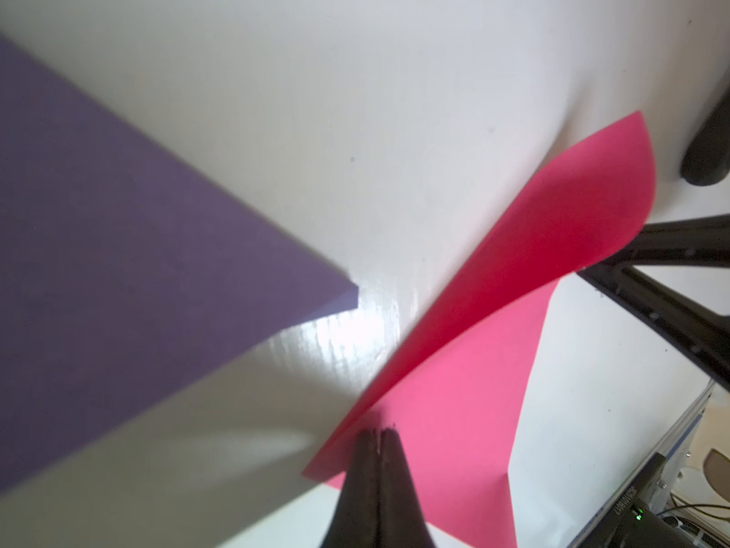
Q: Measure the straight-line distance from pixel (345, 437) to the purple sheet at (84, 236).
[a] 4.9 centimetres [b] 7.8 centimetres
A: b
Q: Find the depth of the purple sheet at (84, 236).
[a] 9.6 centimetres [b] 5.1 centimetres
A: b
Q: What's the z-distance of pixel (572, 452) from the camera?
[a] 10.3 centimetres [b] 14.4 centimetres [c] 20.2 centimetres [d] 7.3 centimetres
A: c
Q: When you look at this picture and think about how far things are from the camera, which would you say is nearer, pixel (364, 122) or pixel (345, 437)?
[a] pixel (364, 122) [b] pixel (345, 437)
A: a
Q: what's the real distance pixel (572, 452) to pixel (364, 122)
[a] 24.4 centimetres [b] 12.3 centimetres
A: a
